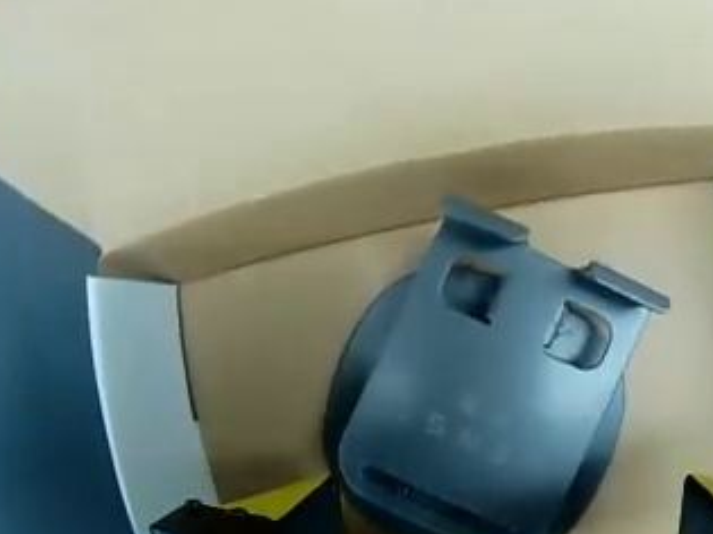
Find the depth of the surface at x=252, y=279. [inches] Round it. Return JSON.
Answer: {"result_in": 6}
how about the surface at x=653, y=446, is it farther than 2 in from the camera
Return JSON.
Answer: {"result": true}
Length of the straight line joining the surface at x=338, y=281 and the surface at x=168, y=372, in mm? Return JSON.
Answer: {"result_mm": 65}
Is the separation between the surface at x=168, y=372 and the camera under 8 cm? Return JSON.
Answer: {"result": false}
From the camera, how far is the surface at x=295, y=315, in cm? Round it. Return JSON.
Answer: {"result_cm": 15}
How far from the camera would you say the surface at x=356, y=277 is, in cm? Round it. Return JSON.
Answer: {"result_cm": 15}
